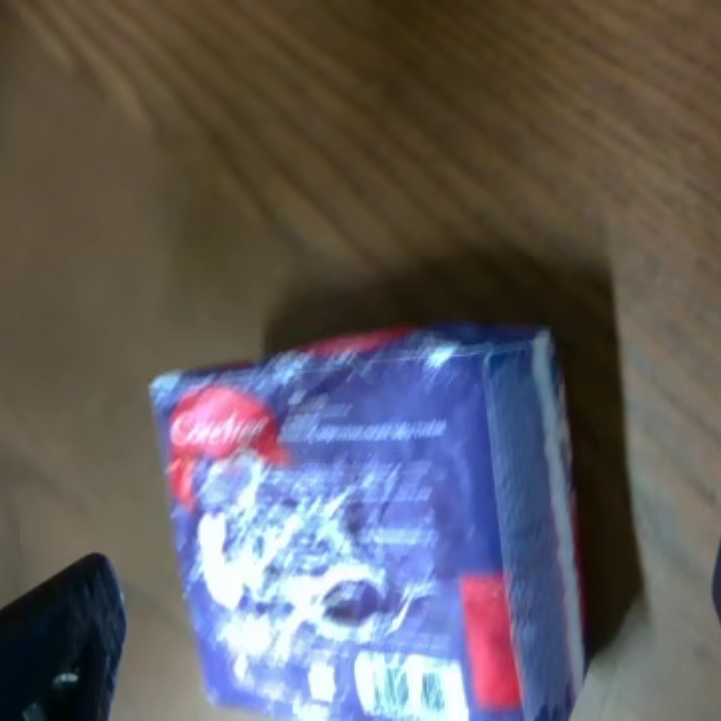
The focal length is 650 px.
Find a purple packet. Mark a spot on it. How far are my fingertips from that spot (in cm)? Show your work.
Where the fingertips would meet: pixel (397, 596), depth: about 9.5 cm
Purple packet: pixel (367, 453), depth: about 17.6 cm
Ahead = object depth - fingertip depth = 17.6 - 9.5 = 8.1 cm
Right of the fingertips: about -0.8 cm
Down from the fingertips: about -0.9 cm
Straight-line distance = sqrt(ahead^2 + right^2 + down^2) = sqrt(8.1^2 + (-0.8)^2 + (-0.9)^2) = 8.2 cm
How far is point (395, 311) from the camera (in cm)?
23.6
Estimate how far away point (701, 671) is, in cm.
19.9
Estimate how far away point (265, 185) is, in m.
0.26
